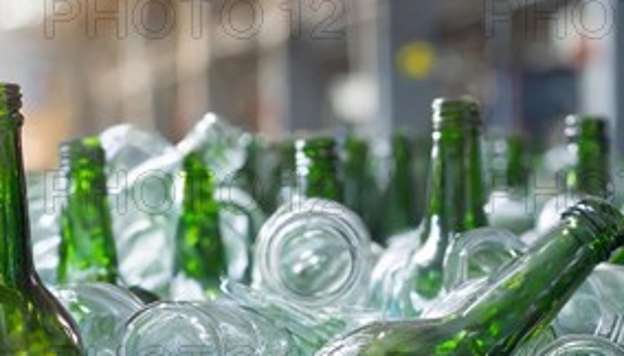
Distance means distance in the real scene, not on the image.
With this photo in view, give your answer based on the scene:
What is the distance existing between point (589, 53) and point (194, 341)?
474cm

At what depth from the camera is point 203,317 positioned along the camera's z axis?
101 cm

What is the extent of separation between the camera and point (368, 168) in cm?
227

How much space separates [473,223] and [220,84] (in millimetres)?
13511

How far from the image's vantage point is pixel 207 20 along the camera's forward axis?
14503mm

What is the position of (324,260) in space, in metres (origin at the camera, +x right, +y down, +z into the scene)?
(0.01, 0.06, 1.21)

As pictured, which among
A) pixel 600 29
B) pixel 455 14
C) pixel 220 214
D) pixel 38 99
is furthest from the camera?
pixel 38 99

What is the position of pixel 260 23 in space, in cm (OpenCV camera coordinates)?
(-40, -121, 1264)

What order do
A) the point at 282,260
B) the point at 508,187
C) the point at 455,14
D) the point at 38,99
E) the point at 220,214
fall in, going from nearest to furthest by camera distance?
the point at 282,260
the point at 220,214
the point at 508,187
the point at 455,14
the point at 38,99

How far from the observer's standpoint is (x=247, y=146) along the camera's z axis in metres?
2.08

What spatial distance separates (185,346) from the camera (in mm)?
991

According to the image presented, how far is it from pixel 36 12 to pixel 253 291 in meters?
23.5

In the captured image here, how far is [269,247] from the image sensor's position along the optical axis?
1.20 meters

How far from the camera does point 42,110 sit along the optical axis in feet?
80.1

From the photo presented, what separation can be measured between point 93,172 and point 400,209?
0.87m

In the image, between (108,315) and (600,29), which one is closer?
(108,315)

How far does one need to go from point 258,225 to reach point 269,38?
1062 cm

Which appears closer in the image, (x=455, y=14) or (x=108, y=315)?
(x=108, y=315)

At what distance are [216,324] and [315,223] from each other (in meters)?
0.20

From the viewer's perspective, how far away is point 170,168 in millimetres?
1562

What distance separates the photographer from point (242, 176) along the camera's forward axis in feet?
6.71

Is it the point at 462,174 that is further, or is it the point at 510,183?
the point at 510,183

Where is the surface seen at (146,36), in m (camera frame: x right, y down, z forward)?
(-1.91, -1.63, 18.55)
